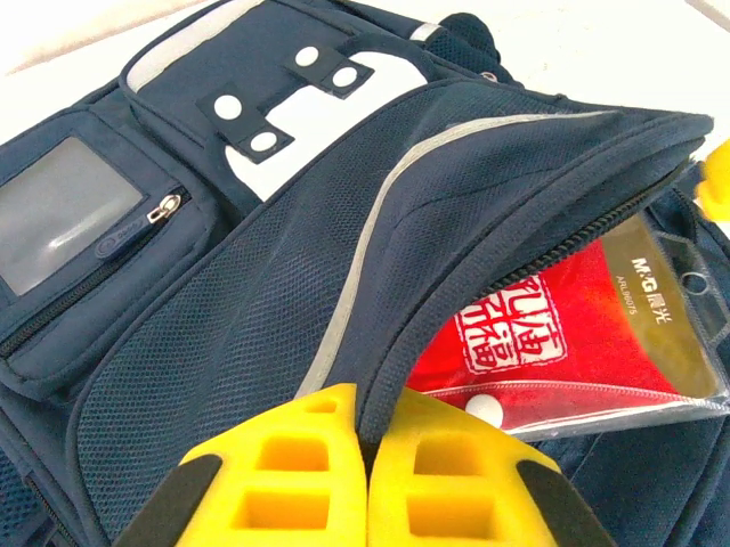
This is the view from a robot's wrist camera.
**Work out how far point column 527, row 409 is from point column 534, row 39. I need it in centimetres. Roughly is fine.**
Approximately 39 cm.

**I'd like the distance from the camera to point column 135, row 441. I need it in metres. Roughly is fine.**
Close to 0.15 m.

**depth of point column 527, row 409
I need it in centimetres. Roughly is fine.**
Around 15 cm.

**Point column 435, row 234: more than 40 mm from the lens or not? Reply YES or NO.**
YES

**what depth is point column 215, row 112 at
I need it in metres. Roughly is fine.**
0.25 m.

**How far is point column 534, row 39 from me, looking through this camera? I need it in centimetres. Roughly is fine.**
Approximately 42 cm.

